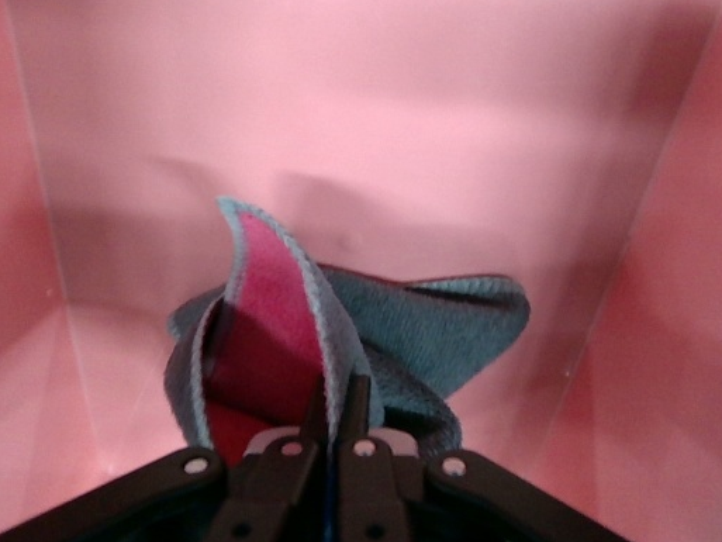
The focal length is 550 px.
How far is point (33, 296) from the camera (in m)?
0.192
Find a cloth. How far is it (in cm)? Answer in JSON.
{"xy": [290, 320], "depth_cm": 17.5}
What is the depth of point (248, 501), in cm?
9.4
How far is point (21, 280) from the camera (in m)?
0.185
